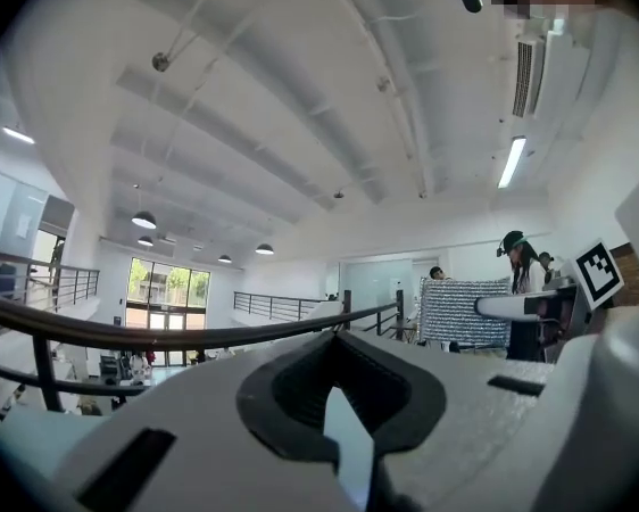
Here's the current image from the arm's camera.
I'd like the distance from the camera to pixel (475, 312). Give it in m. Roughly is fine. It's about 0.16 meters away.
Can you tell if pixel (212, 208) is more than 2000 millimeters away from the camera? yes
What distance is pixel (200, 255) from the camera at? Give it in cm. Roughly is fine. Somewhere near 551 centimeters.
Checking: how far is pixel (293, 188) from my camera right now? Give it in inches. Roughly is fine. 143 inches.
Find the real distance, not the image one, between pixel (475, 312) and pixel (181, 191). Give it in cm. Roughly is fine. Roughly 531 centimeters in a straight line.
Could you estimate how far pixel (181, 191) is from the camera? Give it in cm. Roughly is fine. Depth: 357 centimeters.
